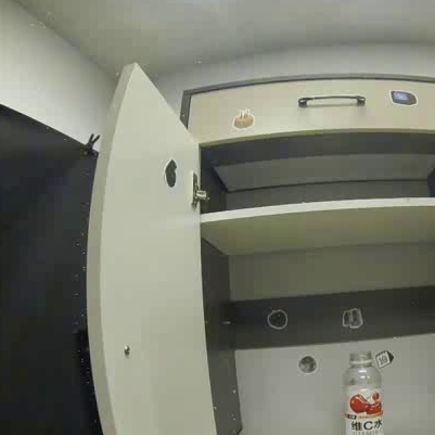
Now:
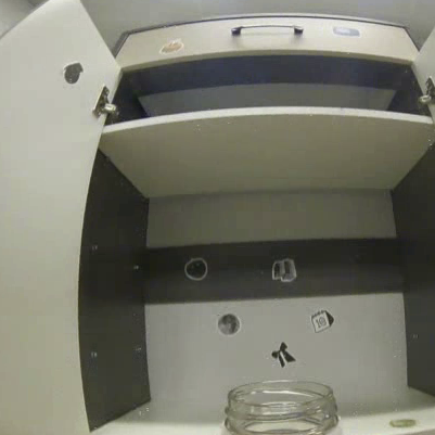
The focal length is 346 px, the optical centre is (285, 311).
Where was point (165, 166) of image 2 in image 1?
[247, 235]
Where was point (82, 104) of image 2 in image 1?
[183, 200]
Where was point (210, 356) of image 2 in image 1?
[293, 392]
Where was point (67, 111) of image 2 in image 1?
[172, 208]
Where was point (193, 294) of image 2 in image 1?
[276, 341]
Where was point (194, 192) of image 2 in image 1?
[270, 250]
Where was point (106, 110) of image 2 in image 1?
[200, 197]
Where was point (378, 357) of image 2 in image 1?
[428, 385]
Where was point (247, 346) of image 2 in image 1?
[323, 383]
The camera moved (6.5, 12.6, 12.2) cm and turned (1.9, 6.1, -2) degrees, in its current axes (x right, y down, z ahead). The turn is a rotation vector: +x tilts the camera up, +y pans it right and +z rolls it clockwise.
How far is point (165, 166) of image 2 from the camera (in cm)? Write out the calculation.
Same point in image 1: (247, 235)
Lens distortion: too large to triangulate
Depth by eye ~ 48.2 cm
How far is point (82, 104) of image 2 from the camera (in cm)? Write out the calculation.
Same point in image 1: (183, 200)
Lens distortion: too large to triangulate
Depth by eye ~ 28.8 cm
